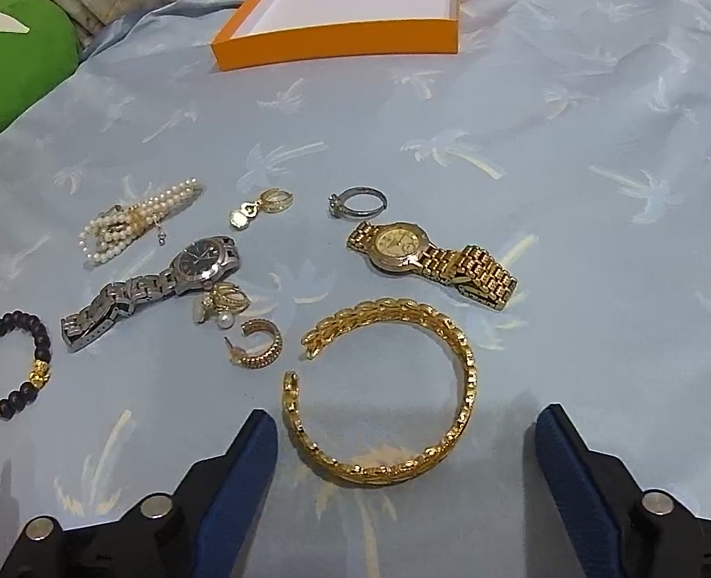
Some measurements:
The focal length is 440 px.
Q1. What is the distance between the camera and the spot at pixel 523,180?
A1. 18.6 cm from the camera.

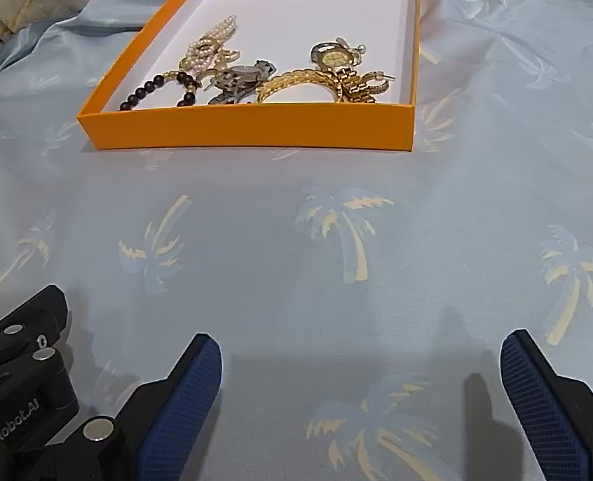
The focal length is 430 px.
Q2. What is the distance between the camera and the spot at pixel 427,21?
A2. 27.6 cm from the camera.

